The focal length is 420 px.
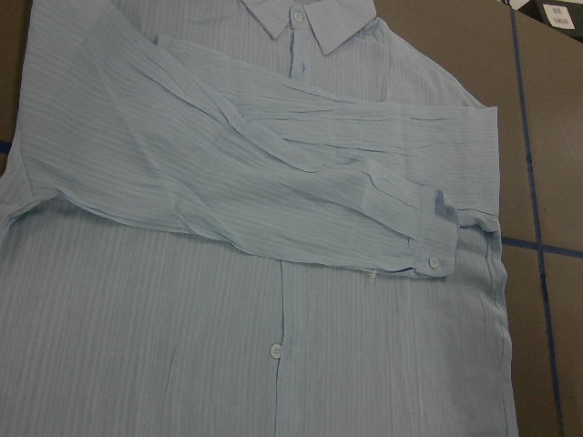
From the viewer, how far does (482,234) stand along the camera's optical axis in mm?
527

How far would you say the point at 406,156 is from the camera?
1.668ft

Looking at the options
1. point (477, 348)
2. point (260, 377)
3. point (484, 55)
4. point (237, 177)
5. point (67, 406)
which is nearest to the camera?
point (67, 406)

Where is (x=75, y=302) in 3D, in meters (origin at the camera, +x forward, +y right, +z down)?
(0.326, -0.167, 0.063)

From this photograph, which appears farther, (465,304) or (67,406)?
(465,304)

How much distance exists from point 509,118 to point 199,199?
0.479 metres

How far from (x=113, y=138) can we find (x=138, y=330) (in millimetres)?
164

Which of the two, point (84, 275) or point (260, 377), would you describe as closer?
point (84, 275)

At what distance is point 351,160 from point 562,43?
53.5 centimetres

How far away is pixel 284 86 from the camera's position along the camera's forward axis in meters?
0.457

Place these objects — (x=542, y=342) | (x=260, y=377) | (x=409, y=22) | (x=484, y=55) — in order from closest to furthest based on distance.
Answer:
(x=260, y=377) → (x=542, y=342) → (x=409, y=22) → (x=484, y=55)

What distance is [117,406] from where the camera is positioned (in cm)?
32.1

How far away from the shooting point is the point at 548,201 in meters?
0.608

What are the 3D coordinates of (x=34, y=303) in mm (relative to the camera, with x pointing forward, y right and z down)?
(315, -192, 62)

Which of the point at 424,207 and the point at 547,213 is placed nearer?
the point at 424,207

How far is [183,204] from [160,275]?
6.5 cm

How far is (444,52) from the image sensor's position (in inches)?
23.14

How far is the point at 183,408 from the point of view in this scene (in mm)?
340

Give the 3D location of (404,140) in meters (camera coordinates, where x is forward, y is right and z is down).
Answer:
(0.513, 0.137, -0.097)

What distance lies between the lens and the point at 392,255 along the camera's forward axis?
1.515 ft

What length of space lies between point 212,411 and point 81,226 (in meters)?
0.185

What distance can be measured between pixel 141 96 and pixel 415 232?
0.320 meters

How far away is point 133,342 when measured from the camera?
33.6 cm
